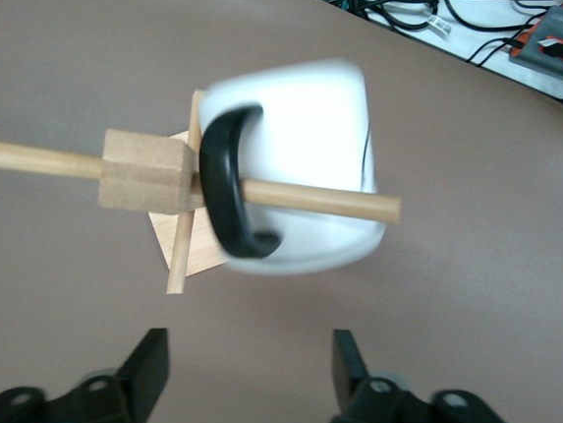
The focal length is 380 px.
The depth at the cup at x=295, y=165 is 16.8 cm.
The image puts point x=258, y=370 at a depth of 47.1 cm.
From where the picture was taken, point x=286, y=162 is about 16.8 cm away.
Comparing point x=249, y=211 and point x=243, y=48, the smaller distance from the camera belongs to point x=249, y=211.
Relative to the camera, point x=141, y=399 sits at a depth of 12.5 cm.
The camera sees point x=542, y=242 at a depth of 50.3 cm.
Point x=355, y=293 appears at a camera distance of 48.0 cm.
